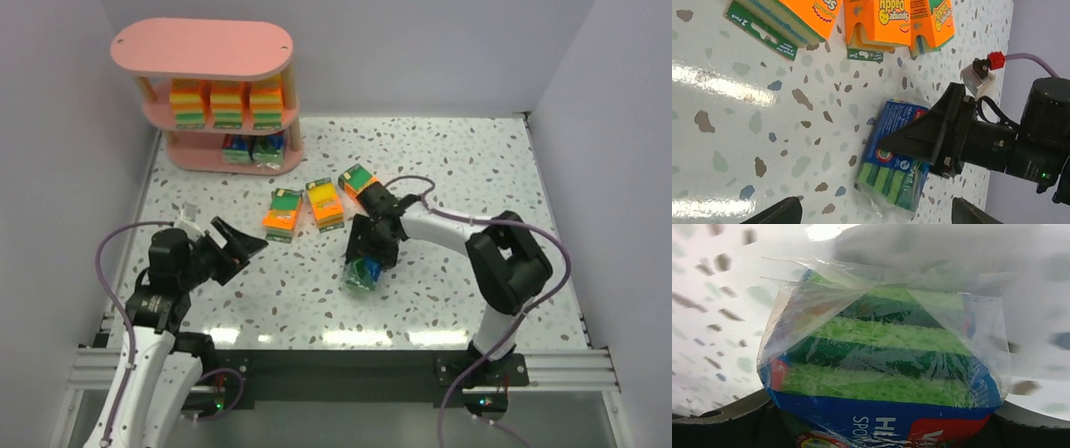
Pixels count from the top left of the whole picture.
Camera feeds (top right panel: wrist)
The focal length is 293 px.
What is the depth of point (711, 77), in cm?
23.2
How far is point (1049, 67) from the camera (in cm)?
76.1
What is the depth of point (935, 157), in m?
0.34
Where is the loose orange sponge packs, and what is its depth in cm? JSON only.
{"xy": [883, 7], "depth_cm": 31.9}
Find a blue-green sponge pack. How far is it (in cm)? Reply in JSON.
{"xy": [894, 162], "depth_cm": 36.8}
